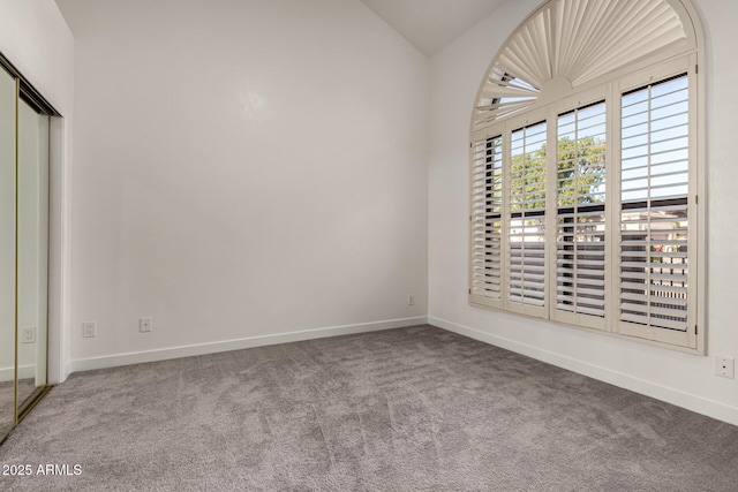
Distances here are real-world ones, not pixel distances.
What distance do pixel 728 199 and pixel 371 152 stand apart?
9.41ft

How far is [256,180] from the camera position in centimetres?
345

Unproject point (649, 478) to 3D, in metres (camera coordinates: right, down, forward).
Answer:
(1.15, 0.95, 1.54)

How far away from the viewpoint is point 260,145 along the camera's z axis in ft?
11.4

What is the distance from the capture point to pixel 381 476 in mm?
1562

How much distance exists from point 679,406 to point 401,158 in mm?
3141

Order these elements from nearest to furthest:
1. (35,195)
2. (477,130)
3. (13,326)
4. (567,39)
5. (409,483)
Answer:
(409,483) → (13,326) → (35,195) → (567,39) → (477,130)

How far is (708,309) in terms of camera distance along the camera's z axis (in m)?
2.11

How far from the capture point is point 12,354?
2.00 metres

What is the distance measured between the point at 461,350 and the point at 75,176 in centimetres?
338

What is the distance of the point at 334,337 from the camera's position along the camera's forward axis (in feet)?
12.5

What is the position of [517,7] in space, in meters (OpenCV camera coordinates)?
(1.27, -2.05, 3.26)

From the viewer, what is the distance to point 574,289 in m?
2.78

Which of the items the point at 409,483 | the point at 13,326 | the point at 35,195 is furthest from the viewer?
the point at 35,195

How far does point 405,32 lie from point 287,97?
1.60 meters

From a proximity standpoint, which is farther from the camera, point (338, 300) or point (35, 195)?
point (338, 300)

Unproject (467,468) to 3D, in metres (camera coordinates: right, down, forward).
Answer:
(0.42, 0.95, 1.62)

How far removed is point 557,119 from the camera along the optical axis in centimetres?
294

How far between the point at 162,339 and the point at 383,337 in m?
1.99

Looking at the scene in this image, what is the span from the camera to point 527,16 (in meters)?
3.15

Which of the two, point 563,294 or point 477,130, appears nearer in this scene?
point 563,294

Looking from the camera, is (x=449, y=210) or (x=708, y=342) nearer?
(x=708, y=342)

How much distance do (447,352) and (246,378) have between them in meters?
1.68
